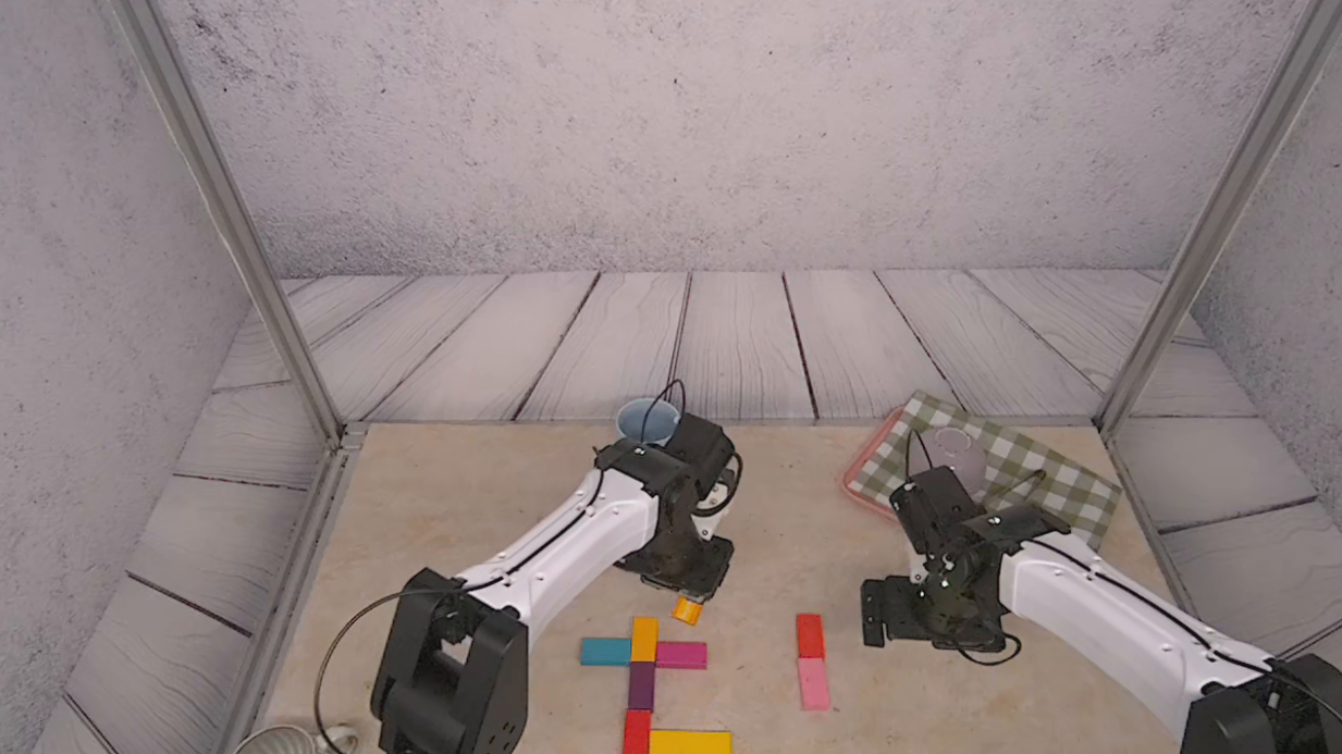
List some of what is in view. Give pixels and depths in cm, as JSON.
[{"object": "red block", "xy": [636, 724], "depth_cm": 93.3}, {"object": "teal block", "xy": [595, 650], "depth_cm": 98.1}, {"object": "orange-yellow square block", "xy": [644, 626], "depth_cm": 100.5}, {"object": "purple block", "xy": [641, 674], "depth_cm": 96.2}, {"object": "magenta block", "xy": [673, 655], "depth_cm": 98.4}]
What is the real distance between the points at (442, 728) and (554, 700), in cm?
41.7
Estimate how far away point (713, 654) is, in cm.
98.3
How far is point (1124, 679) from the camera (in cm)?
54.0
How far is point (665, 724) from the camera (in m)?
0.935
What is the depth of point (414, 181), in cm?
98.1
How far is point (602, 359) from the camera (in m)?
1.184
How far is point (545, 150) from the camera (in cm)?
95.9
